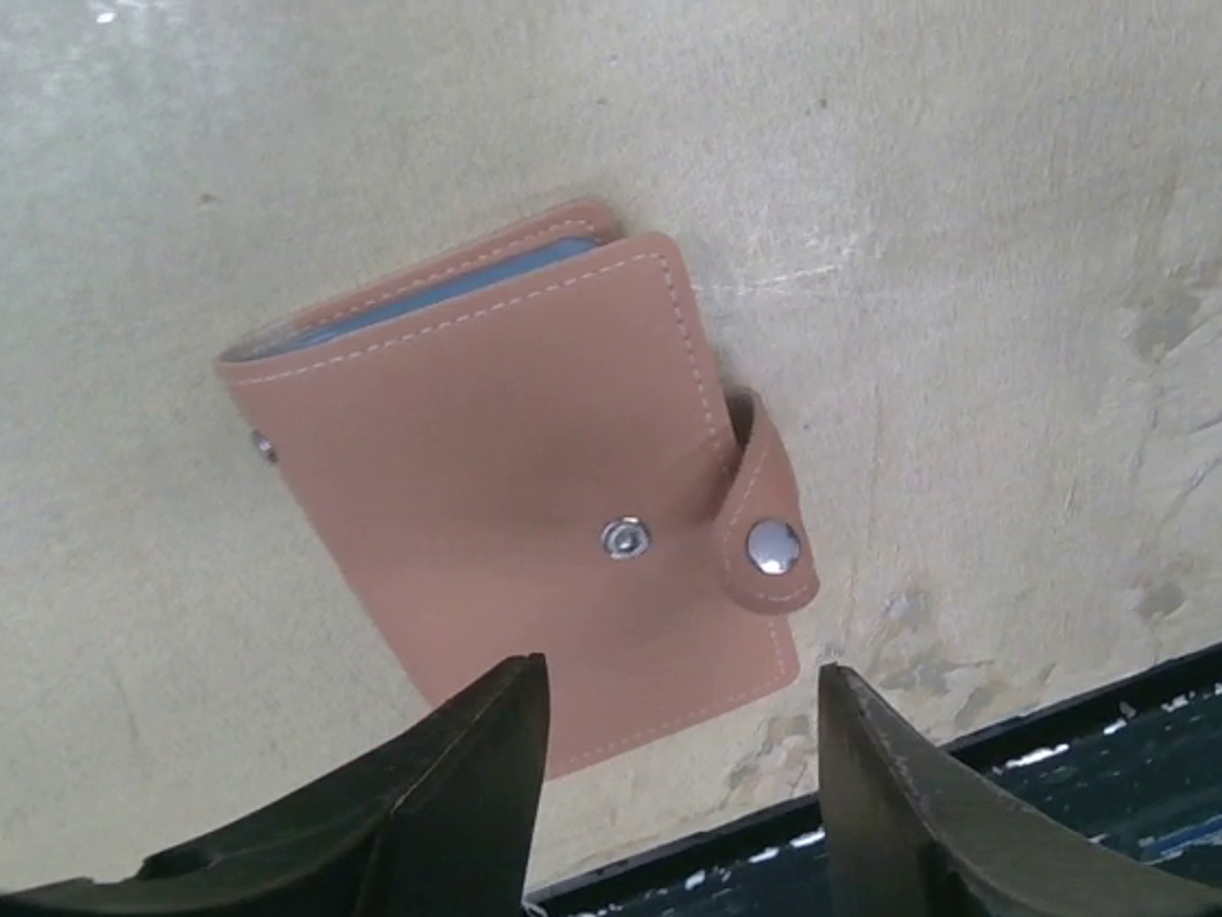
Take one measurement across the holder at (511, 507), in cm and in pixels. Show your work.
Physical size ≈ 10.6 cm
Edge pixels: (424, 264), (674, 729)
Size in pixels = √((674 - 424)² + (729 - 264)²) = 528 px
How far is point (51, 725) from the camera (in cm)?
19.3
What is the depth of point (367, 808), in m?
0.09
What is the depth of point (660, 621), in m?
0.19
